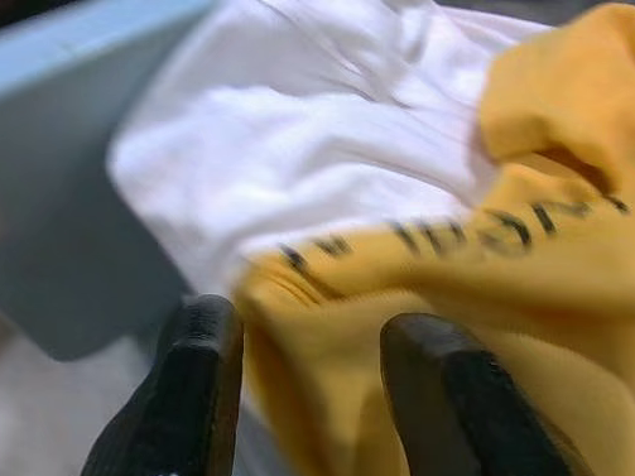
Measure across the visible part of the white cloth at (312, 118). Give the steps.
Real size ≈ 18.3 cm
Opposite edges: (114, 184), (491, 59)
Size in the image = sqrt((491 - 114)^2 + (184 - 59)^2) = 397 px
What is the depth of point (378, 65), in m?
0.229
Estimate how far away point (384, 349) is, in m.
0.099
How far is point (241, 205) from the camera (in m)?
0.198
